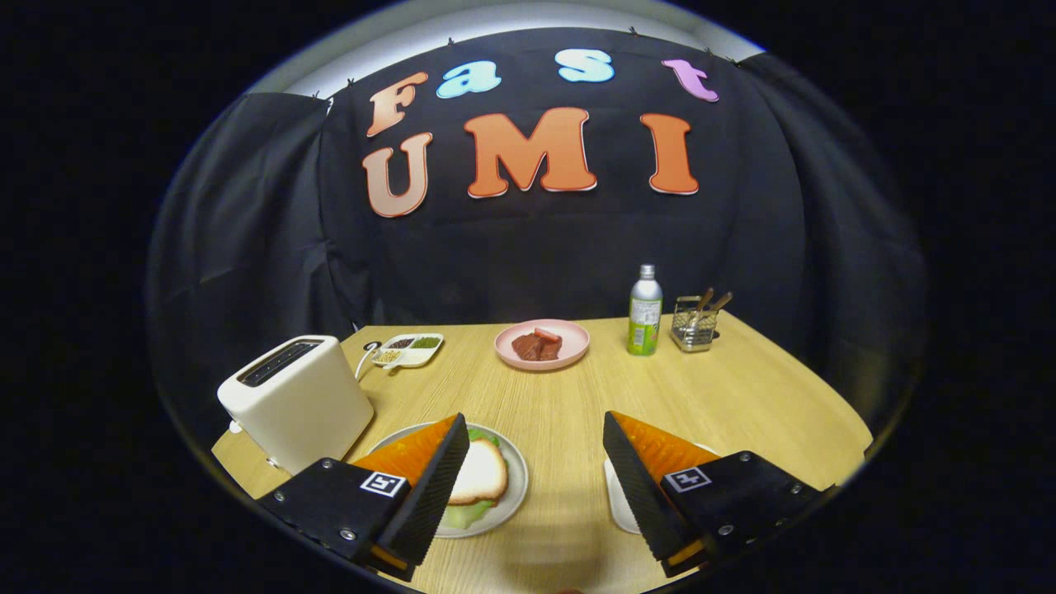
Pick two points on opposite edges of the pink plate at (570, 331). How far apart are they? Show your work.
Physical size ≈ 20.7 cm
Edges: (495, 345), (587, 345)
Apparent size = 587 - 495 = 92 px
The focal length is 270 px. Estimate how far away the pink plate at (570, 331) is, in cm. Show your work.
Distance from the camera = focal length · physical size / apparent size = 270 · 20.7 / 92 = 60.8 cm
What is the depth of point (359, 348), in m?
0.63
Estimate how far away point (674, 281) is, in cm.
75.4
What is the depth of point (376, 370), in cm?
51.9
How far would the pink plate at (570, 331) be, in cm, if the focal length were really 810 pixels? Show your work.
Distance from the camera = focal length · physical size / apparent size = 810 · 20.7 / 92 = 182.2 cm
